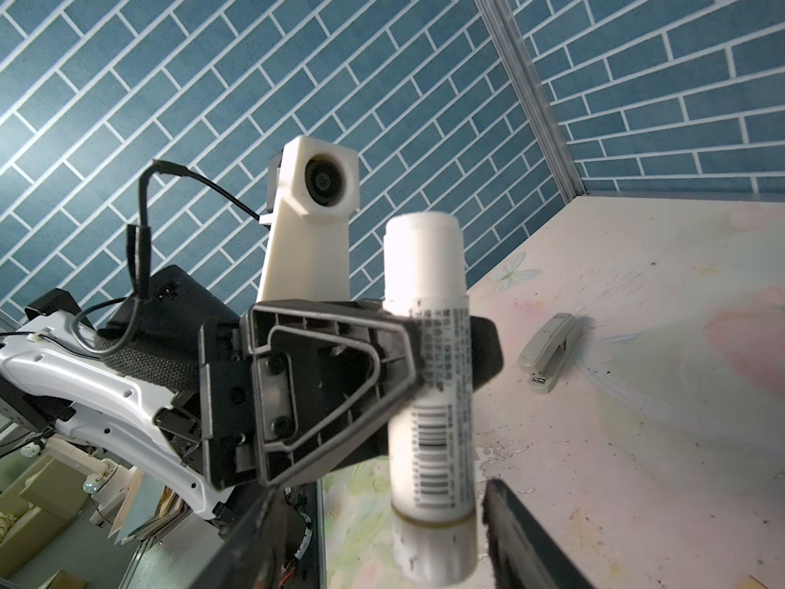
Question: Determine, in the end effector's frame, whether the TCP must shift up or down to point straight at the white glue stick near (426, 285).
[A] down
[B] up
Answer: B

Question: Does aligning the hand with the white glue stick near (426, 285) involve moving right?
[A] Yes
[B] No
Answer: A

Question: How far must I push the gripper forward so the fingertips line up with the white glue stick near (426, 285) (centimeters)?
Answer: 1.9cm

